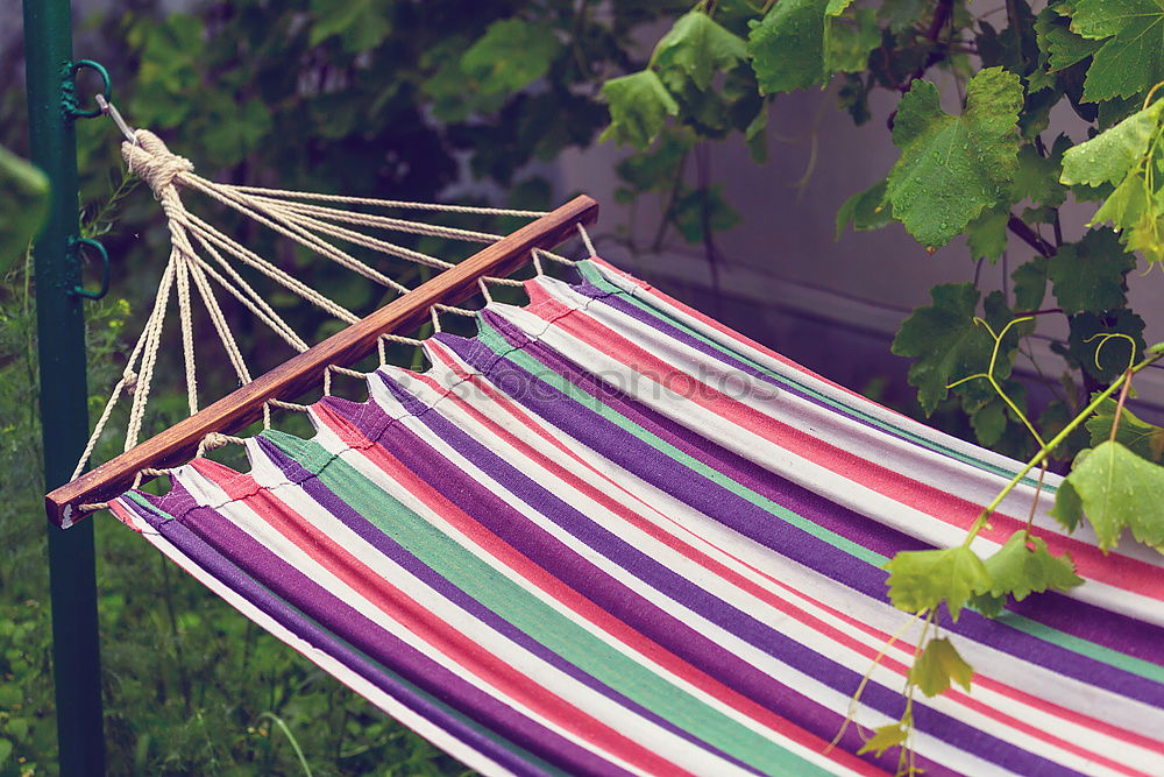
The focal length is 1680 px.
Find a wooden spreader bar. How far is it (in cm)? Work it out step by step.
Pixel: (314, 362)
Edge pixels: (49, 516), (594, 204)
Size in the image = √((594 − 49)² + (516 − 204)²) = 628 px
True size ≈ 75.0 cm
Depth = focal length × true size / size in the image = 1680 × 75.0 / 628 = 200.6 cm
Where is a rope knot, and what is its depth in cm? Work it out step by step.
Pixel: (154, 161)
Edge pixels: (126, 141), (176, 177)
Size in the image = √((176 − 126)² + (177 − 141)²) = 62 px
True size ≈ 7.8 cm
Depth = focal length × true size / size in the image = 1680 × 7.8 / 62 = 211.4 cm
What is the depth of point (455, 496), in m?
1.94
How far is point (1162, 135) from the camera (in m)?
1.79
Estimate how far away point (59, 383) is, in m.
2.03
